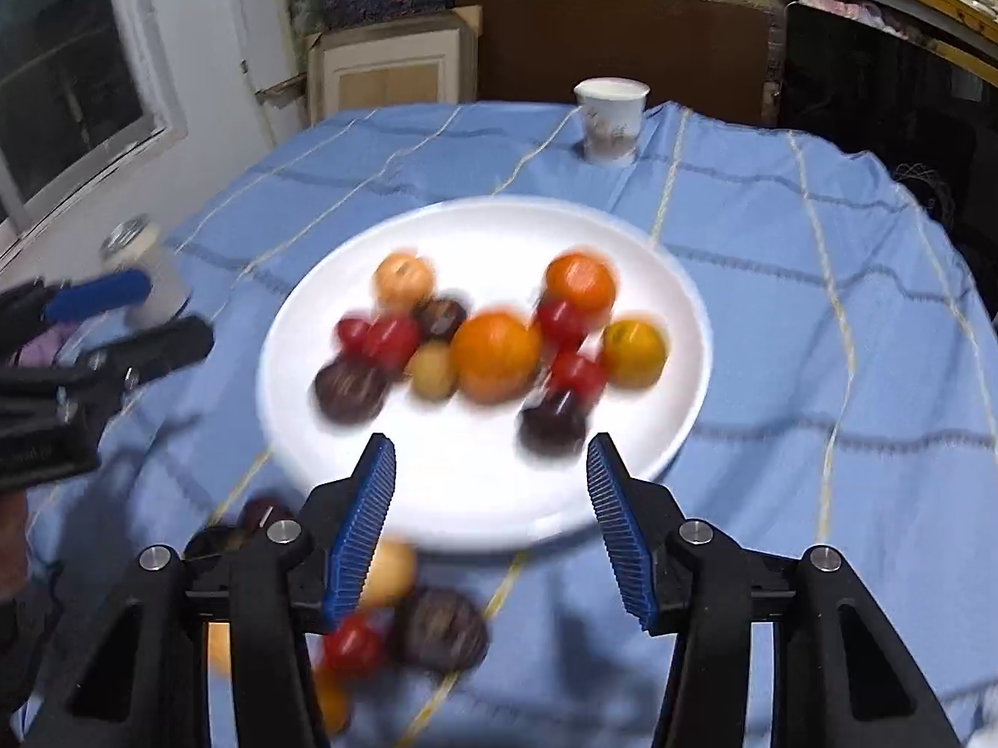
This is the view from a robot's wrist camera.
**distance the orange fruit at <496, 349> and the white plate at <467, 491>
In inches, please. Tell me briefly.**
The distance is about 2.8 inches.

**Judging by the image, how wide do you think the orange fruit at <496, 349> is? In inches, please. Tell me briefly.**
1.8 inches or so.

